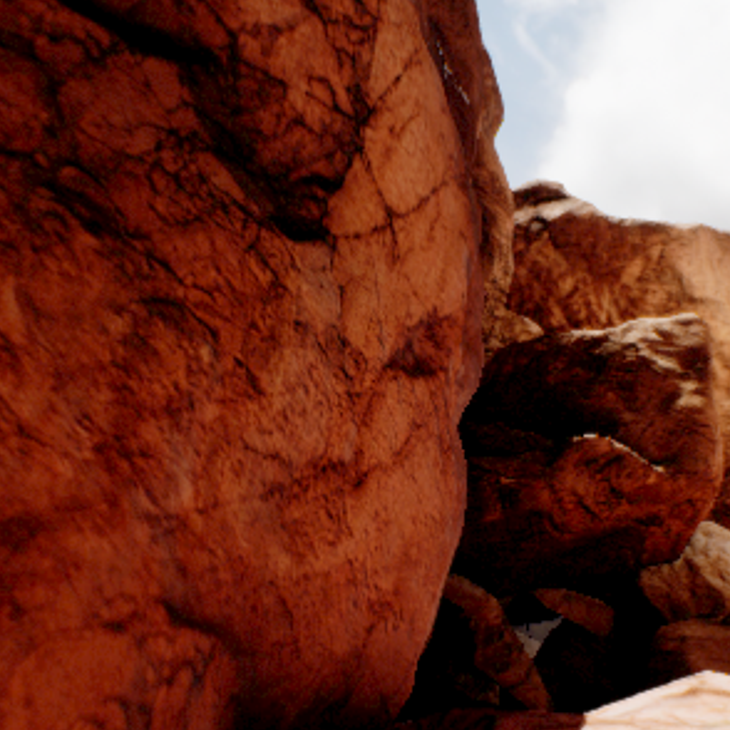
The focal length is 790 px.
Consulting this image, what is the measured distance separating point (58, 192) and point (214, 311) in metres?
2.02

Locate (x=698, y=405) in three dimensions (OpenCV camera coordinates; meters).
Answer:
(12.44, 1.61, 29.29)

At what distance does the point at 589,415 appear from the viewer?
101 ft

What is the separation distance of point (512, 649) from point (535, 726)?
889 inches

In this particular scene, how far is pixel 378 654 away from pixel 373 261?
251 inches

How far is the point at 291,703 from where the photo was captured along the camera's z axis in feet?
34.1

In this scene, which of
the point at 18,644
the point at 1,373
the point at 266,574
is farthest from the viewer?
the point at 266,574

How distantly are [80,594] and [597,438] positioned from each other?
23.9 metres

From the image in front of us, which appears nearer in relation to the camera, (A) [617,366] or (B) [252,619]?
(B) [252,619]

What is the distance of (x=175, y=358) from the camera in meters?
8.32

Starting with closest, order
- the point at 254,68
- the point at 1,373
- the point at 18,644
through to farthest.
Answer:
1. the point at 18,644
2. the point at 1,373
3. the point at 254,68

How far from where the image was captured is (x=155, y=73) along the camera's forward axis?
10.9m

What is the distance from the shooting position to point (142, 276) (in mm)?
8295

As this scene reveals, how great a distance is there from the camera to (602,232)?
4533cm

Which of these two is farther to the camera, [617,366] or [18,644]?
[617,366]

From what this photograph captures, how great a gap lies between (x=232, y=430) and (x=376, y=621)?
5058 millimetres

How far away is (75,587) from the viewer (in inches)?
238

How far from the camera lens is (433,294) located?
47.2 ft

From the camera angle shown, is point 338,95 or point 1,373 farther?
point 338,95

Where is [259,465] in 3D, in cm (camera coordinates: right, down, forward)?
(-124, 122, 934)

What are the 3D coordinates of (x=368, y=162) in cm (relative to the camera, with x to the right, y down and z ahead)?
(8, -321, 1323)

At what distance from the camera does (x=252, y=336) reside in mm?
9590

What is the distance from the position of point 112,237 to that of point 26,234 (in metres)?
1.01
